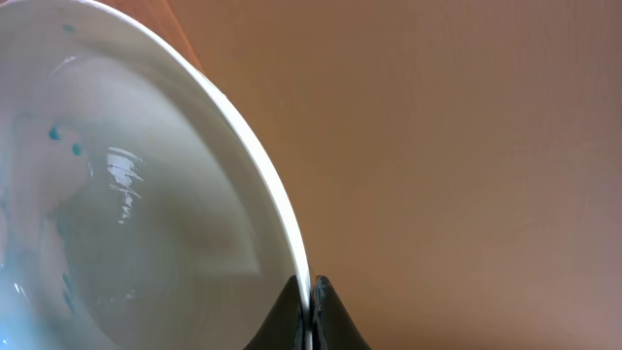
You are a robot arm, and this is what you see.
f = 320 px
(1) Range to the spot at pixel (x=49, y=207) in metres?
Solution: About 0.137 metres.
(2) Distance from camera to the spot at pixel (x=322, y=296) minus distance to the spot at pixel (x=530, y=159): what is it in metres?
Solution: About -0.394 metres.
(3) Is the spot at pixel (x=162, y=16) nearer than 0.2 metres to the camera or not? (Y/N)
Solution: N.
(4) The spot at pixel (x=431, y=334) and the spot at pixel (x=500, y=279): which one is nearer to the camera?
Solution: The spot at pixel (x=500, y=279).
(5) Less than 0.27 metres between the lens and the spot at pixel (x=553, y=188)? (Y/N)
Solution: N.
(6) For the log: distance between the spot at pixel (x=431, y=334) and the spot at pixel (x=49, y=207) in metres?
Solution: About 0.793 metres.
